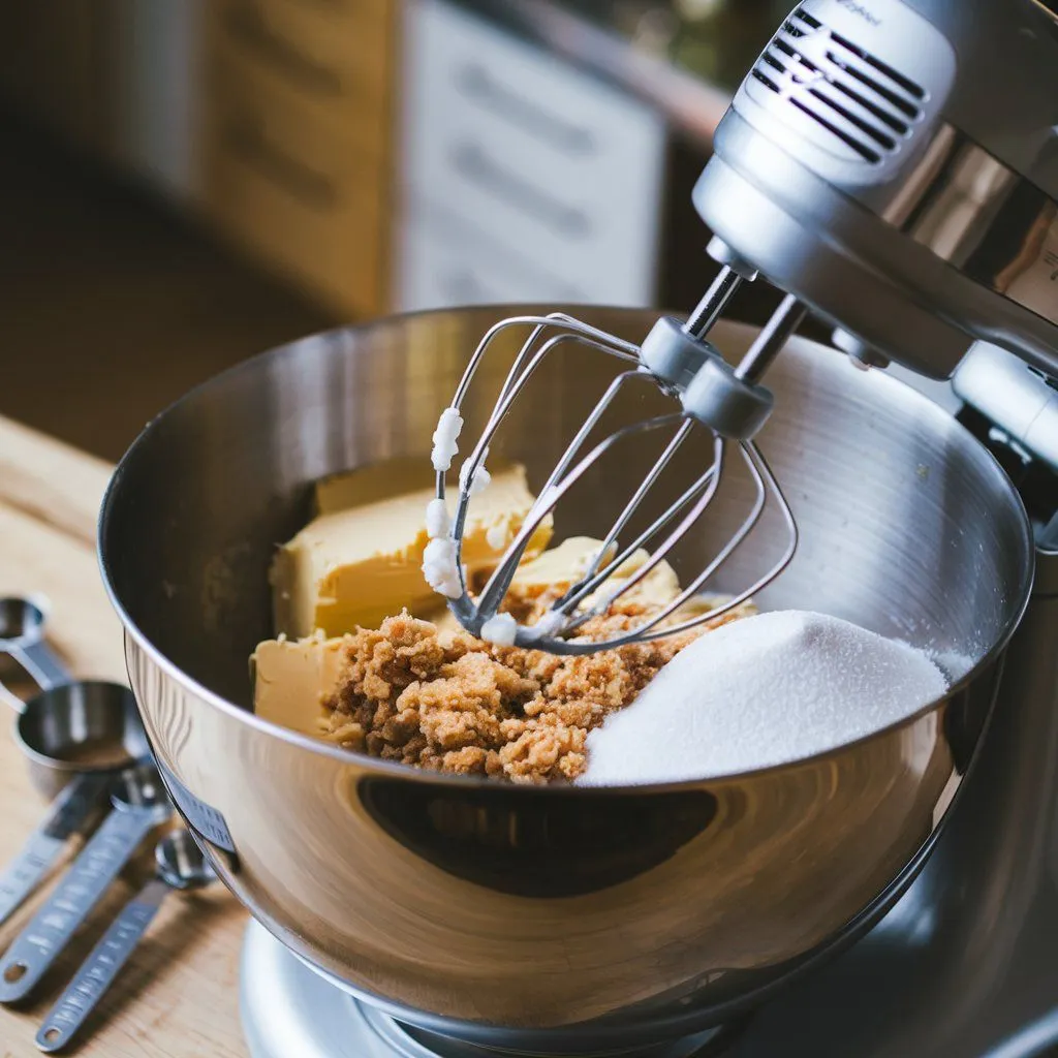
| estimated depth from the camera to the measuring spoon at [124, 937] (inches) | 23.2 |
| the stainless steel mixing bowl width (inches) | 7.7 |
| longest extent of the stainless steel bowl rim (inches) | 7.7 |
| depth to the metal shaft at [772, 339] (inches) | 18.8 |
